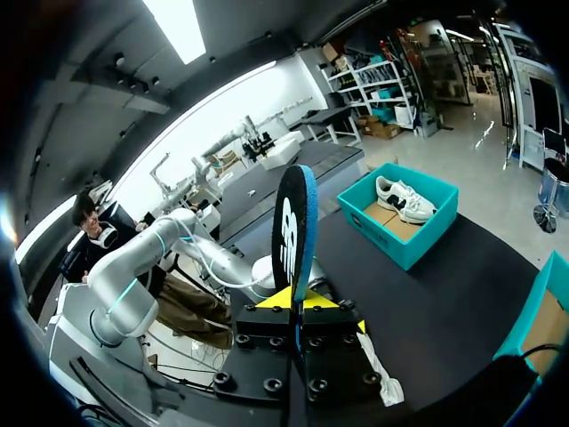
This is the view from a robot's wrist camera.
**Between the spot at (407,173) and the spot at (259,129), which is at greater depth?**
the spot at (259,129)

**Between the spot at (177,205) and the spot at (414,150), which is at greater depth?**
the spot at (414,150)

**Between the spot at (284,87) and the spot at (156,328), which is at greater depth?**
the spot at (284,87)

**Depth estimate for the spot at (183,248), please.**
0.58 m

